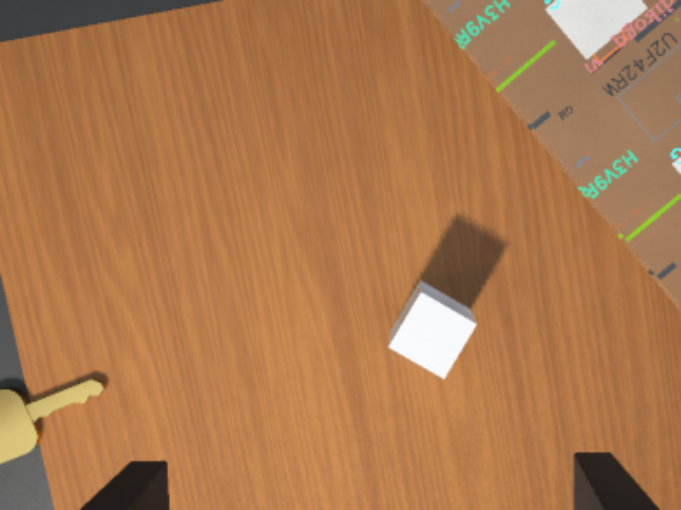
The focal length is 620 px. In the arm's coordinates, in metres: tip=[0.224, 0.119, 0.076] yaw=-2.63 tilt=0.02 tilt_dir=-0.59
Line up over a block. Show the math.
Block: pixel (432, 329)
Where the gripper would land: (391, 331)
Offset right in the picture ≈ 0.015 m
Offset up in the picture ≈ 0.006 m
Picture right, in the arm's axes = (cos(yaw), sin(yaw)) = (cos(-2.63), sin(-2.63)) = (-0.872, -0.490)
Picture up, in the arm's axes = (-sin(yaw), cos(yaw)) = (0.490, -0.872)
Move = offset right × picture right + offset up × picture up = 0.015 × (-0.872, -0.490) + 0.006 × (0.490, -0.872) = (-0.010, -0.013) m
New position = tip + move = (0.224, 0.119) + (-0.010, -0.013) = (0.214, 0.106) m
Length of the move = √((-0.010)² + (-0.013)²) = 0.016 m
Already lined up (within 0.02 m)? 0.016 < 0.02, so yes
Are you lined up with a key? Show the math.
Key: pixel (14, 420)
Where the gripper would land: (391, 331)
Offset right in the picture ≈ -0.150 m
Offset up in the picture ≈ -0.032 m
Picture right, in the arm's axes = (cos(yaw), sin(yaw)) = (cos(-2.63), sin(-2.63)) = (-0.872, -0.490)
Picture up, in the arm's axes = (-sin(yaw), cos(yaw)) = (0.490, -0.872)
Move = offset right × picture right + offset up × picture up = -0.150 × (-0.872, -0.490) + (-0.032) × (0.490, -0.872) = (0.115, 0.101) m
New position = tip + move = (0.224, 0.119) + (0.115, 0.101) = (0.339, 0.220) m
Length of the move = √(0.115² + 0.101²) = 0.153 m
Lined up (within 0.02 m)? 0.153 ≥ 0.02, so no
